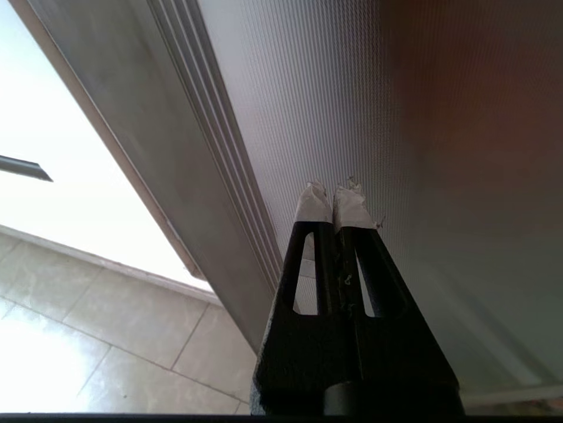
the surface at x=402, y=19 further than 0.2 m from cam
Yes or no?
Yes
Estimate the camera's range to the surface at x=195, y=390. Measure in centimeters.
Around 135.4 cm
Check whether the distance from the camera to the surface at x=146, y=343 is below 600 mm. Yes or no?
No
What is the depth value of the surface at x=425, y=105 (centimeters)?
Around 34.5 cm
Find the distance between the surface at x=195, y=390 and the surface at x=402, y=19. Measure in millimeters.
Around 1374 mm
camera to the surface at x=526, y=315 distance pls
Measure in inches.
Around 20.2 in
